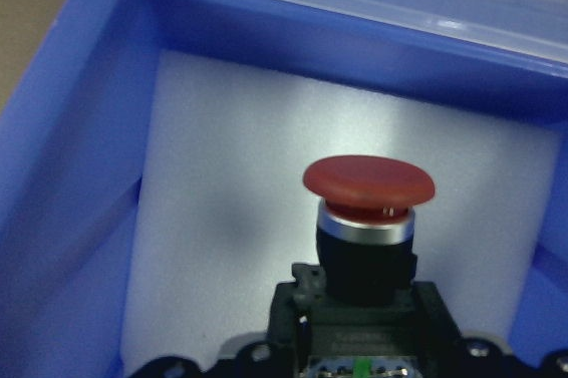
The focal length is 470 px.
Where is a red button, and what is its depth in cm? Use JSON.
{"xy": [369, 182], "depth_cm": 13.2}
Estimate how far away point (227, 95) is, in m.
0.187
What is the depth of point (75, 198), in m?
0.123
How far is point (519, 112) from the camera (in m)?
0.196
